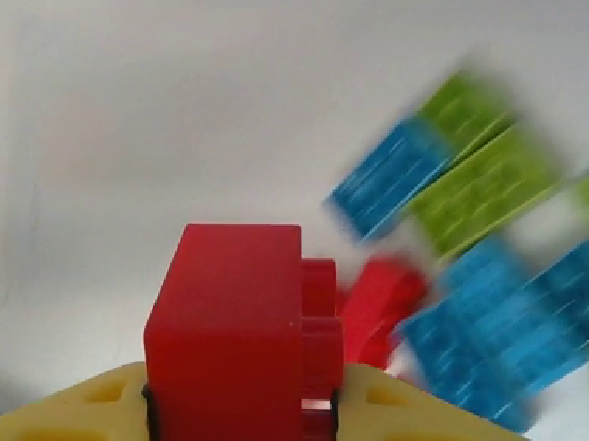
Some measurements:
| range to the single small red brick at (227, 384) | 7.8 centimeters |
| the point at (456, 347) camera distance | 28.9 centimeters |
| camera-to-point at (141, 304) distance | 44.8 centimeters |
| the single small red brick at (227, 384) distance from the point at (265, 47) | 32.7 centimeters |
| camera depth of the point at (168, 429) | 7.1 centimeters |
